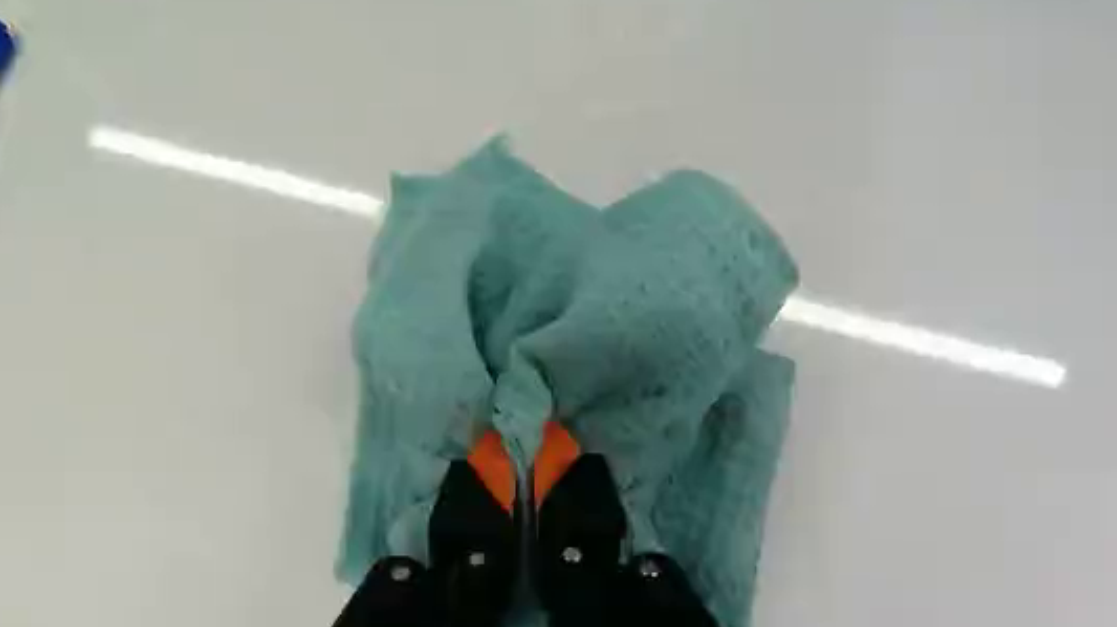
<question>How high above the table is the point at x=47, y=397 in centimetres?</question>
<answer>approximately 0.0 centimetres</answer>
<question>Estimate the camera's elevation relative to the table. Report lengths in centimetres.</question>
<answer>approximately 22.0 centimetres</answer>
